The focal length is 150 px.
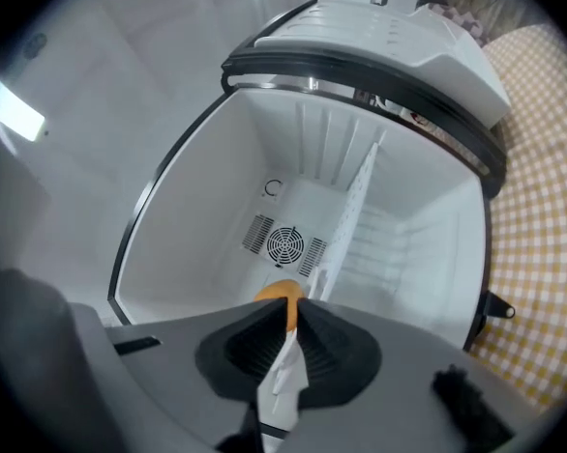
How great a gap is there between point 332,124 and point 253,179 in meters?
0.208

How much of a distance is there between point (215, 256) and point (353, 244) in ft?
1.024

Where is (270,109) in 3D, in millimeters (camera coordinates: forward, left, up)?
(203, 24, 192)

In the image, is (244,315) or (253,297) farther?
(253,297)

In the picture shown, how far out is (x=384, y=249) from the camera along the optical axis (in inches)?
11.45

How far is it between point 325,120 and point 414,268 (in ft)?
1.009

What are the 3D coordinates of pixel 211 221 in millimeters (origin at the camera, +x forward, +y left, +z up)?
(262, 135, 9)

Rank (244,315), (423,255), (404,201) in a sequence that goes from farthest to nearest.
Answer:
(404,201)
(423,255)
(244,315)

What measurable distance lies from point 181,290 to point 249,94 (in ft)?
1.178

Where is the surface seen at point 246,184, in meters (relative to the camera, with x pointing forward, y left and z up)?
(0.315, 0.083, 0.092)

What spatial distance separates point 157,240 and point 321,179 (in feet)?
1.096

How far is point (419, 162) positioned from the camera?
156 millimetres

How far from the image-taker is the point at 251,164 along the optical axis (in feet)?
0.980

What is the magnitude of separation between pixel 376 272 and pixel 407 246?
0.090 metres

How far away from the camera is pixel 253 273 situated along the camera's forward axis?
0.317 m

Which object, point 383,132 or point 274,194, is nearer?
point 383,132

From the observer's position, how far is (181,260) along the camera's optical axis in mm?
220

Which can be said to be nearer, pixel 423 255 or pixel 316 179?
pixel 423 255

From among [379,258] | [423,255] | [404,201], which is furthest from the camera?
[379,258]

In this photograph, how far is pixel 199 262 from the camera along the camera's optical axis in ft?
0.871

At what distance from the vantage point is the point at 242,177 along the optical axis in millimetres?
293

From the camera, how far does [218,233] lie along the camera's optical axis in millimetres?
292

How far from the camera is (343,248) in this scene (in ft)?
0.472
